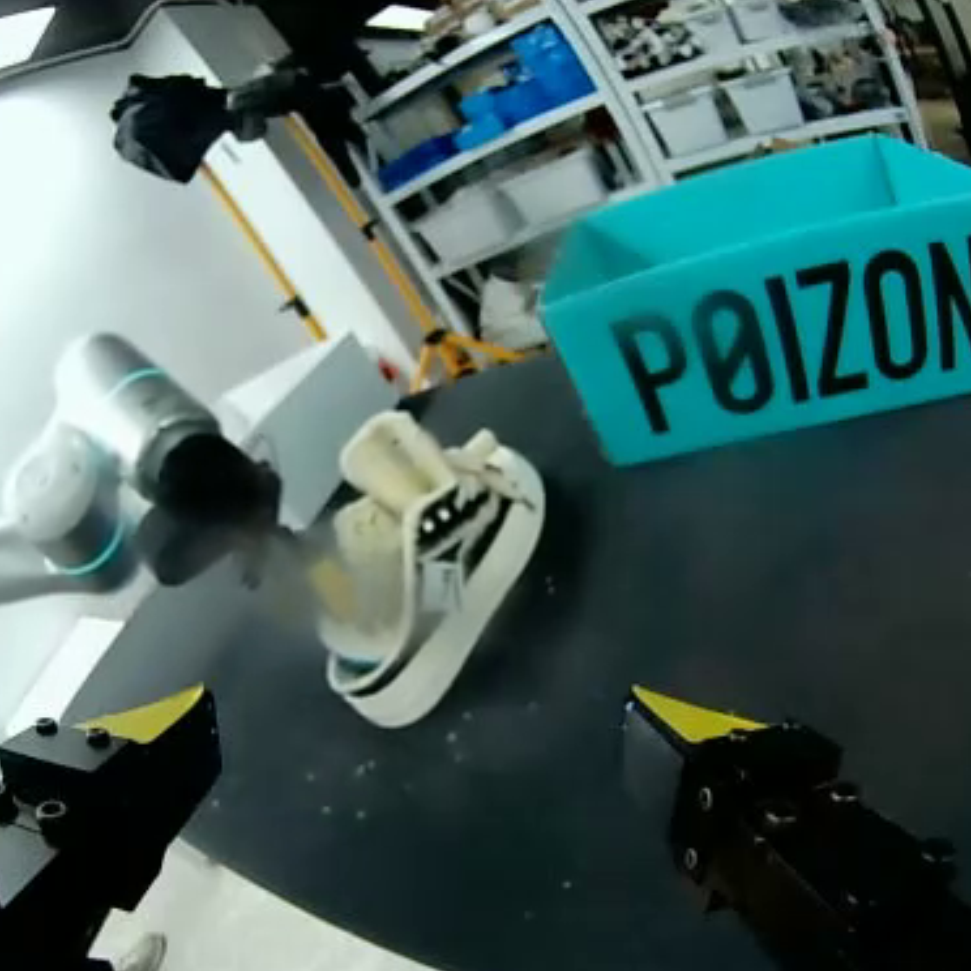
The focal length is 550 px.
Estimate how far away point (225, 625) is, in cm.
61.4
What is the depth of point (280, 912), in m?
1.027
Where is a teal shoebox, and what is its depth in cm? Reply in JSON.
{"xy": [833, 280], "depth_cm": 26.7}
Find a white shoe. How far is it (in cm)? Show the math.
Pixel: (439, 533)
Opposite edges: (389, 727), (451, 449)
Span in pixels = sqrt((451 - 389)^2 + (727 - 449)^2) = 285 px
Actual span: about 20.9 cm
Distance = focal length * actual span / span in pixels = 550 * 20.9 / 285 = 40.3 cm
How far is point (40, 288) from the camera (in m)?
1.428
